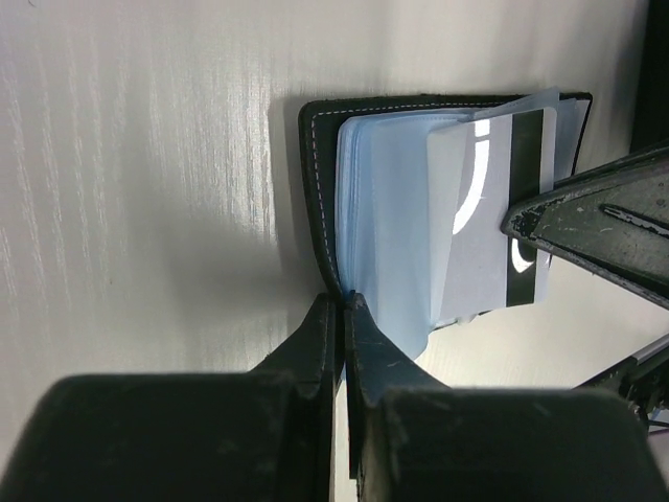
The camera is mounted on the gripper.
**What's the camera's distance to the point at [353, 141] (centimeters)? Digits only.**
12.4

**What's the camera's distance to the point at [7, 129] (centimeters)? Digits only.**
8.7

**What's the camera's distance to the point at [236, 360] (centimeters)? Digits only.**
14.0

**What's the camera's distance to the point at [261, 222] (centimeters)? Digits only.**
12.7

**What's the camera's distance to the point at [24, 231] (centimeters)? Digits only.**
9.5

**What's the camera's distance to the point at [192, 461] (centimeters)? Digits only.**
3.0

